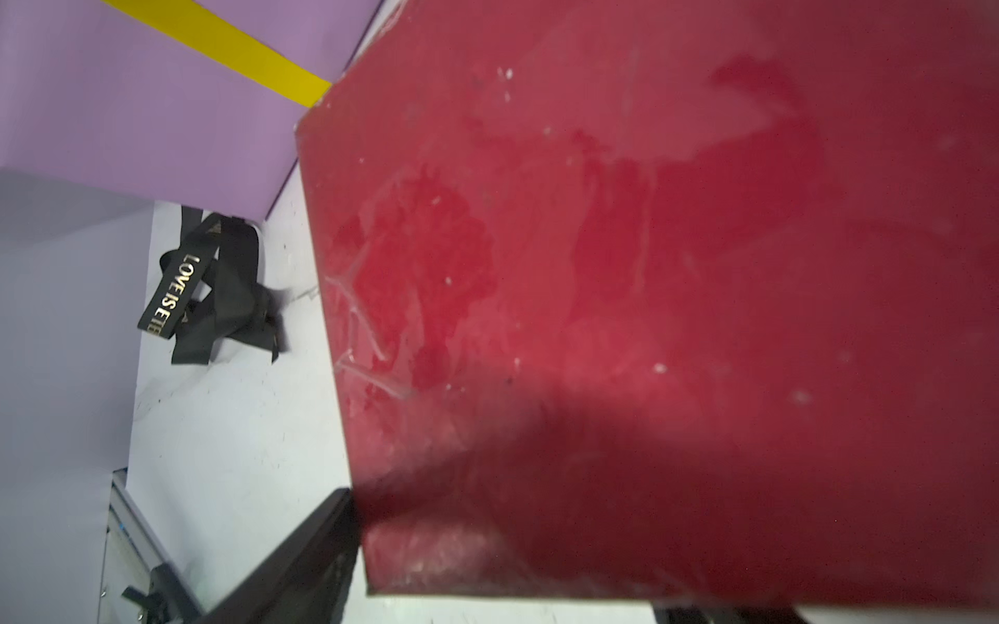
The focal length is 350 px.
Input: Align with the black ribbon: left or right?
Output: left
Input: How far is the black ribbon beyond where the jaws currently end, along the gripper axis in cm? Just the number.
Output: 18
